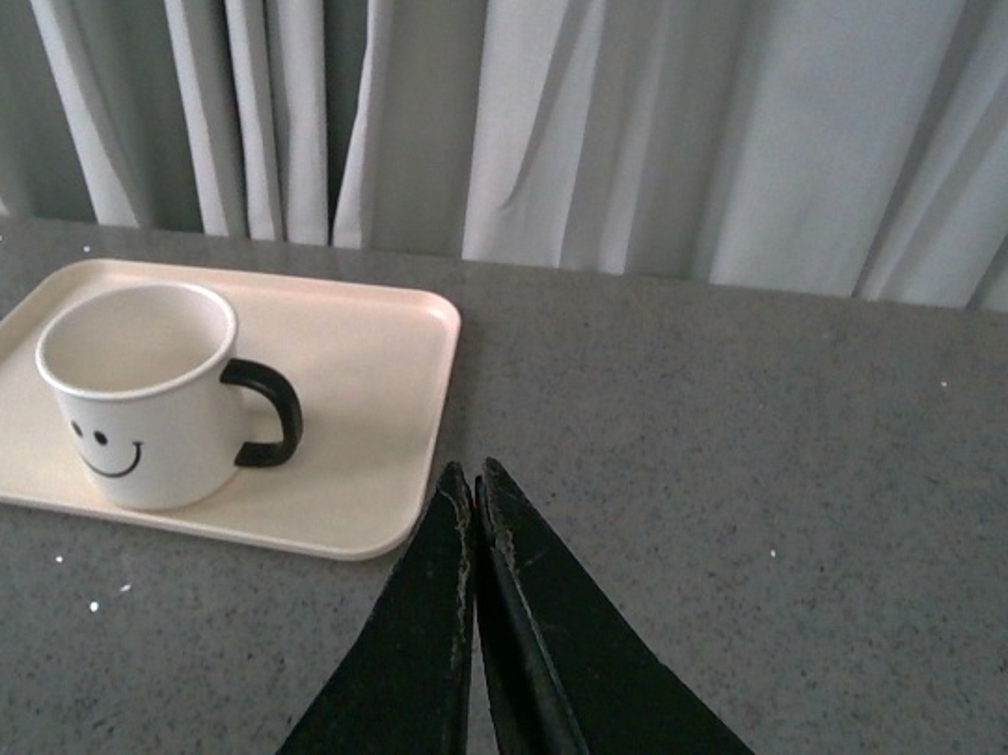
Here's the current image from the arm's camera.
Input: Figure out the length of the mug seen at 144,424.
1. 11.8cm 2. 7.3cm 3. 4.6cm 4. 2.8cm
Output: 1.
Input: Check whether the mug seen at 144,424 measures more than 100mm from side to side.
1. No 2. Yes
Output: 1.
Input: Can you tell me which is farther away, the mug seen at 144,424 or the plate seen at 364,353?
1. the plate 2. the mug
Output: 1.
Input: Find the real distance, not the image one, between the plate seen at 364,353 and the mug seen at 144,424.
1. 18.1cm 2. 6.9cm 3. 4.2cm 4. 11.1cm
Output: 1.
